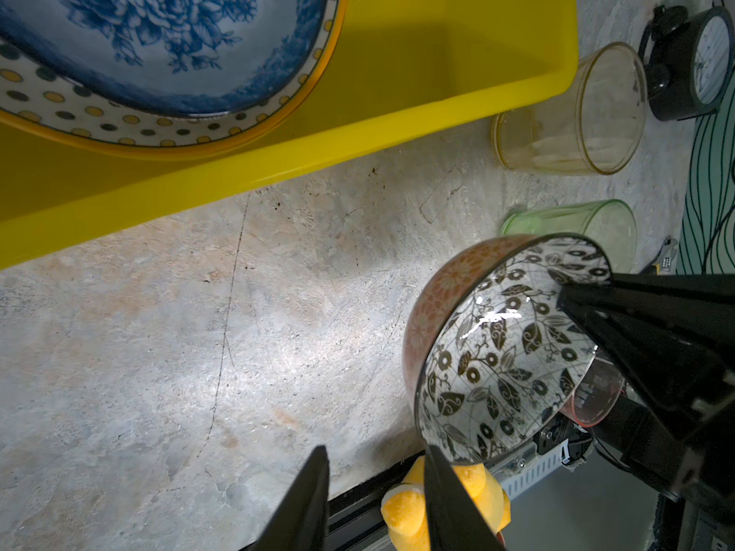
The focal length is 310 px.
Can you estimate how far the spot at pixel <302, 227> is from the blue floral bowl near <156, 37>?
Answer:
About 12.4 cm
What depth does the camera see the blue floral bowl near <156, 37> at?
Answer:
About 13.2 cm
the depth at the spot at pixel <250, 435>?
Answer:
About 24.6 cm
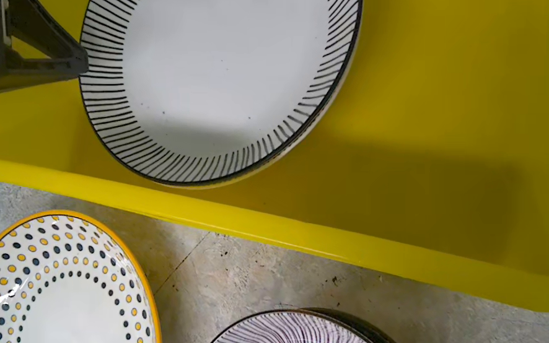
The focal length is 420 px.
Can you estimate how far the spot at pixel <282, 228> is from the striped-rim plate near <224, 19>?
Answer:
About 18.3 cm
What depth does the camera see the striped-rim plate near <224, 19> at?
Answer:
About 31.4 cm
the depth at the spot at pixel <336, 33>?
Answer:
About 26.2 cm
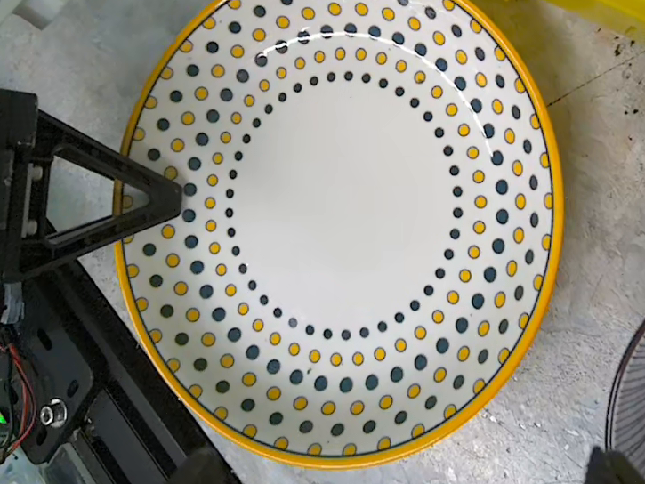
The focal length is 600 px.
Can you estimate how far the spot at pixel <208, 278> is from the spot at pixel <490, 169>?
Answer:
About 14.8 cm
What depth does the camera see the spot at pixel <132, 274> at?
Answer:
About 30.7 cm
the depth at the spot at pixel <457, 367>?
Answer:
About 26.4 cm
